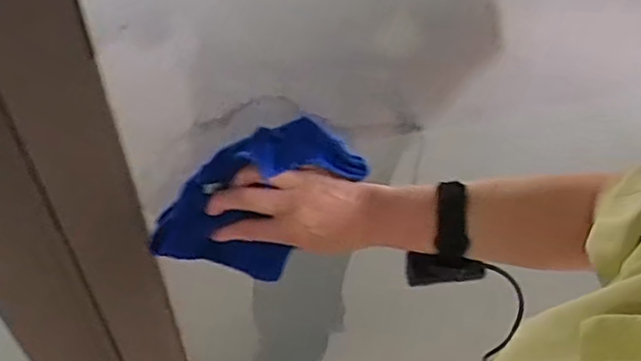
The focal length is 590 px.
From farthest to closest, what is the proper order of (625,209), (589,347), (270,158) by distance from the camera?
(270,158)
(625,209)
(589,347)

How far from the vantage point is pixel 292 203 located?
0.499 metres

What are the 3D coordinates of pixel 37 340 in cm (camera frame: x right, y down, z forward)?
(-31.2, 17.6, 64.8)

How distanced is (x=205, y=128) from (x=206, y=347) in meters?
1.319

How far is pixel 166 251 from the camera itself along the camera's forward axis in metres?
0.530

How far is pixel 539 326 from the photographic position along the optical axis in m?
0.304

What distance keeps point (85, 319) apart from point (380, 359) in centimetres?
101.7

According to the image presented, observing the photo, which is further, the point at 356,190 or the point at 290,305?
the point at 290,305

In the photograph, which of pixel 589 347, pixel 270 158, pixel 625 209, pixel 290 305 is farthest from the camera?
pixel 290 305

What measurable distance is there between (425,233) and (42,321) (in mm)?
416

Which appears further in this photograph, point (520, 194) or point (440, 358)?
point (440, 358)

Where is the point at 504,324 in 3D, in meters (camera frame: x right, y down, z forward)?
(0.486, 0.380, 1.558)

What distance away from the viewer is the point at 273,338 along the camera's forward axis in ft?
4.645

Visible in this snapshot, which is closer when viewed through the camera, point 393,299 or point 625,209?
point 625,209

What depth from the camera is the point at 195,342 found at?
1.323m

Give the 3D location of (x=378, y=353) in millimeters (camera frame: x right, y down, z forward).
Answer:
(150, 445, 1520)

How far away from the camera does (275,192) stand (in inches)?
19.50

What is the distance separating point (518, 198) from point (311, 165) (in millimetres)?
178

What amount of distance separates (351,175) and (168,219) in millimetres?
165

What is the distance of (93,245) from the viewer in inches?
21.83

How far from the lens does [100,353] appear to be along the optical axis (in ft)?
2.266

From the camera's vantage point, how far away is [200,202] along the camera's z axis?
0.507 metres

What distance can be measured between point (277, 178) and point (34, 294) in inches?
11.73
